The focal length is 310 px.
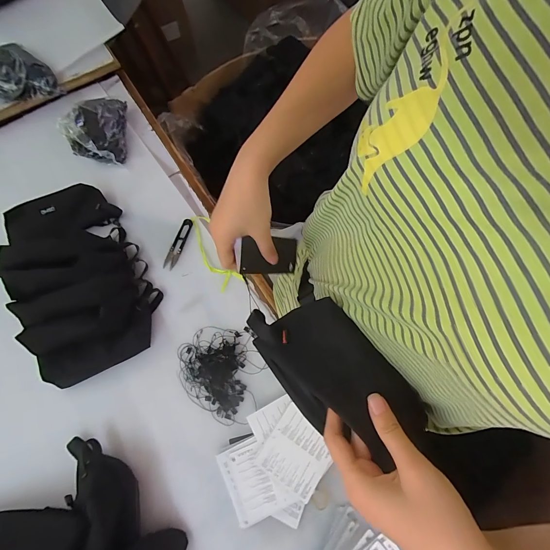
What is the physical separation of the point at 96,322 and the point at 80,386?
114 millimetres

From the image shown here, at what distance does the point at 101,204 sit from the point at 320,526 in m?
0.649

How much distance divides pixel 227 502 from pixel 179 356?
0.757 feet

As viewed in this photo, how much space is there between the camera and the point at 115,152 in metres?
0.642

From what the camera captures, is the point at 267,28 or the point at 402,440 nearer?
the point at 402,440

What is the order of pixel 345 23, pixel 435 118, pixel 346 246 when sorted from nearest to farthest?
pixel 435 118 → pixel 346 246 → pixel 345 23

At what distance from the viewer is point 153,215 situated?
24.00 inches

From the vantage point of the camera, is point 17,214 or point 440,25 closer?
point 440,25

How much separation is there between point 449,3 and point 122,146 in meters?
0.648

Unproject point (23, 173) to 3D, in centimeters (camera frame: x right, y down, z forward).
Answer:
(-55.7, -22.6, 68.7)

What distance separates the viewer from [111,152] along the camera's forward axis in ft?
2.069

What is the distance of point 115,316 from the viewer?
0.504 meters

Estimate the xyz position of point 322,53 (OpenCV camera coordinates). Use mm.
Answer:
(52, -240, 336)

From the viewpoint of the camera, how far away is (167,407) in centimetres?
49.7

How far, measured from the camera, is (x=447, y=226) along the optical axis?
0.585 ft

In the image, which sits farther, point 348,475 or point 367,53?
point 367,53

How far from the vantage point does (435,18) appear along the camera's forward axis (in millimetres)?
176

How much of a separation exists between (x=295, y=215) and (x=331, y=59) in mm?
769

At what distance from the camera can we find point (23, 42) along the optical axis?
32.51 inches

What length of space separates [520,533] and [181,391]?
1.429 feet

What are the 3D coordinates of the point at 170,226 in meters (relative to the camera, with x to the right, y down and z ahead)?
(-0.202, -0.093, 0.598)

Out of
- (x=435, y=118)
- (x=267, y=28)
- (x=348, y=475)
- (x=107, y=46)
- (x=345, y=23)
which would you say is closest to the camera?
(x=435, y=118)

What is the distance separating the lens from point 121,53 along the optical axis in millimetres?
1252
